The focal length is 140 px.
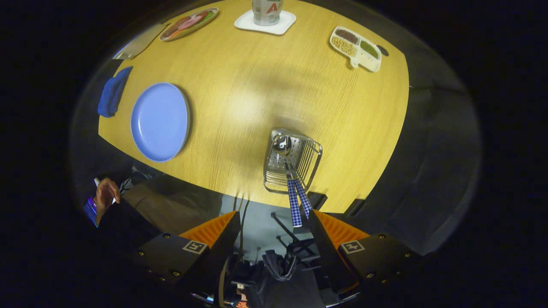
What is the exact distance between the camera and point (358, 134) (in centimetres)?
31.4

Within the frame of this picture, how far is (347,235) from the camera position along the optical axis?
0.085 m

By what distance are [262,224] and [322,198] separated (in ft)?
4.083

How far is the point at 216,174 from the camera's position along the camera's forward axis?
339 millimetres

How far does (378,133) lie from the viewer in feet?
1.029

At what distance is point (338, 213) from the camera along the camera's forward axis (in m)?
0.439

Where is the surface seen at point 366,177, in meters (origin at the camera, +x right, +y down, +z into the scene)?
(0.282, 0.064, 0.376)

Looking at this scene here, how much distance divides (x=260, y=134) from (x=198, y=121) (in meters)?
0.153

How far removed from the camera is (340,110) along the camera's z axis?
0.939 feet

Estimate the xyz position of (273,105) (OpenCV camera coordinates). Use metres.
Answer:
(-0.010, -0.132, 0.275)

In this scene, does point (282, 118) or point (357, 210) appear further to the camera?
point (357, 210)

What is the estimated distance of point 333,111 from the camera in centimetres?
28.6

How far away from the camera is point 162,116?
0.247m

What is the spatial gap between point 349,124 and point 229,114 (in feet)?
0.922

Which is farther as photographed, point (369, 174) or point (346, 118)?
point (369, 174)

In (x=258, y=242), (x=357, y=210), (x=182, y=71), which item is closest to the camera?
(x=182, y=71)

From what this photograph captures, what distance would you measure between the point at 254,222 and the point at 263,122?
1409mm

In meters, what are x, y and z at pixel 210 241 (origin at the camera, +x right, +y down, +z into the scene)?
(-0.050, 0.070, 0.079)

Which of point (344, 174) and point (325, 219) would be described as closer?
point (325, 219)

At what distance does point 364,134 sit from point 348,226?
12.08 inches

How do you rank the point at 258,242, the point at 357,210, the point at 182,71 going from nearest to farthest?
the point at 182,71, the point at 357,210, the point at 258,242

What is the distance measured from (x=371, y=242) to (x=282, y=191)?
0.317 metres

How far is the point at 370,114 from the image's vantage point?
11.42 inches
